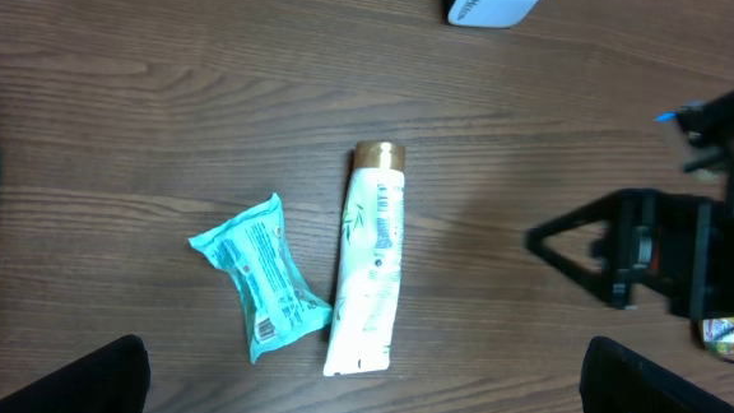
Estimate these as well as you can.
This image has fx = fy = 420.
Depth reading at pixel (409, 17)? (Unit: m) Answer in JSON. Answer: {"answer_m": 0.45}
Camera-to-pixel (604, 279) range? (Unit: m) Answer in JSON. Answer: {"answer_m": 0.23}
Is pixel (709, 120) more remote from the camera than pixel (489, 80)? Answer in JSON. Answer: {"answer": false}
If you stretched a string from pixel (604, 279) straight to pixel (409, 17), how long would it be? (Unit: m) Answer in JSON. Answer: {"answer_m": 0.33}
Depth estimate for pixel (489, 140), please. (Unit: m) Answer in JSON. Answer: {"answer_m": 0.45}
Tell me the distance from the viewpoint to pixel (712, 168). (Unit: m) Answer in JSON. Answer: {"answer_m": 0.25}
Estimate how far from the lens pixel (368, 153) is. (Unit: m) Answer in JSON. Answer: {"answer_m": 0.38}
